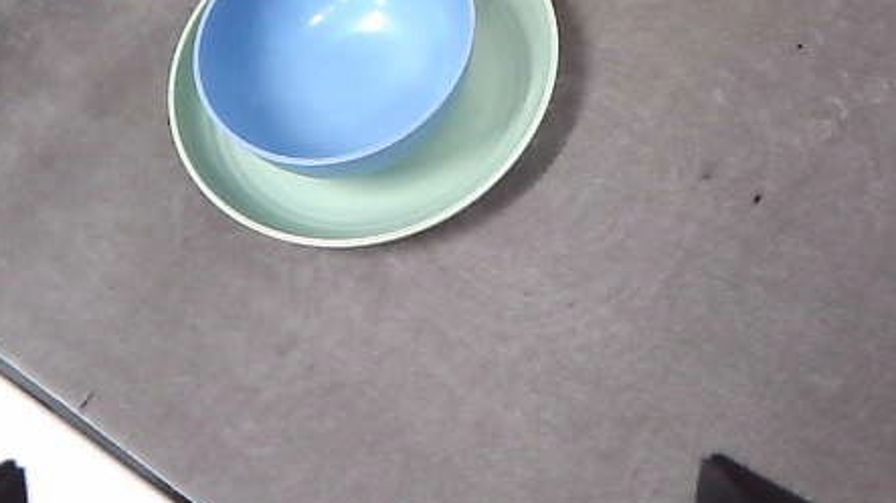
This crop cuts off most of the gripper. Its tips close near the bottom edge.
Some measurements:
| the bowl near 334,39 left-right offset from the fingertips | 14 mm left. |
| up/down move to align with the bowl near 334,39 (tool frame) | 12 mm up. |
| end effector approach offset of the bowl near 334,39 | 382 mm. |
